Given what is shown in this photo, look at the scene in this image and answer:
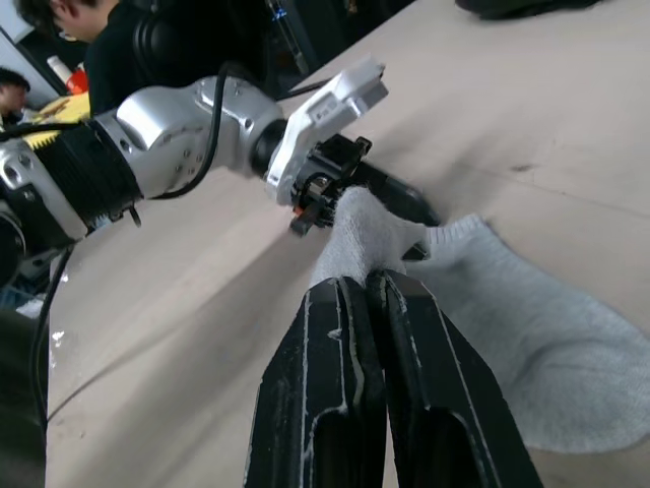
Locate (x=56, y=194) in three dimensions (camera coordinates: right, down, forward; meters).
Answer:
(-0.157, -0.028, 0.231)

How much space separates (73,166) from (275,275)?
15.6 cm

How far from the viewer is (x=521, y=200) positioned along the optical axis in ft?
0.860

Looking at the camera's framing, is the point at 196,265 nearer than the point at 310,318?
No

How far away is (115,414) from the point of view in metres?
0.288

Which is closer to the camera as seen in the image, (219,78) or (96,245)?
(219,78)

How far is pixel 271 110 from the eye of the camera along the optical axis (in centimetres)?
28.7

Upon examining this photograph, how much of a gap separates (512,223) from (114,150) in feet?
0.836

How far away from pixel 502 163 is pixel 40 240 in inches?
12.36

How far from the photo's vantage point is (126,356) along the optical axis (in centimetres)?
33.1

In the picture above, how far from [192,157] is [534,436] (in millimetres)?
254

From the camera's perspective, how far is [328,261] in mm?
102

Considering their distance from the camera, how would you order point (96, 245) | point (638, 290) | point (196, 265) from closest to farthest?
1. point (638, 290)
2. point (196, 265)
3. point (96, 245)

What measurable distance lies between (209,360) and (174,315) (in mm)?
78

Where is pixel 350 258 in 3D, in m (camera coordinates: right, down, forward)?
(0.007, 0.004, 0.096)

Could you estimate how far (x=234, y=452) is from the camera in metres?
0.224

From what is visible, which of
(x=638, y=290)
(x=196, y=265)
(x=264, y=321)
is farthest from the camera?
(x=196, y=265)

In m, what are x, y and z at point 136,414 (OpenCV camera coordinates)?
(-0.131, 0.120, 0.278)

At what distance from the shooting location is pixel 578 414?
0.163m

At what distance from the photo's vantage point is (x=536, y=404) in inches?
6.78

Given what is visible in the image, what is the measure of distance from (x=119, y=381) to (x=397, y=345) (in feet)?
1.025

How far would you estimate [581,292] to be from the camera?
198mm

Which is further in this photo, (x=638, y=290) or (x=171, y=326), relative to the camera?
(x=171, y=326)
